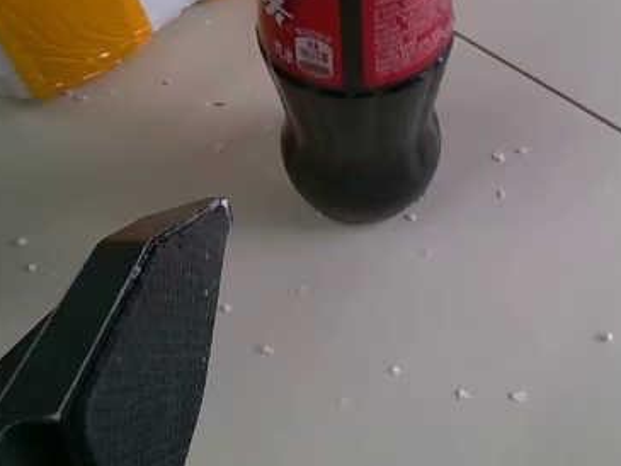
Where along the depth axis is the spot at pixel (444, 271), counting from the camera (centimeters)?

Roughly 21.9cm.

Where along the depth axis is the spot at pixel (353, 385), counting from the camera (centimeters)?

Roughly 20.4cm.

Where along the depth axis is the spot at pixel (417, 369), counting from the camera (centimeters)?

Roughly 20.4cm.

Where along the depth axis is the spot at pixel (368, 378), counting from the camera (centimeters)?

Roughly 20.4cm.

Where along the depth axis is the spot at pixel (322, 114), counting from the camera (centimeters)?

Roughly 19.5cm.

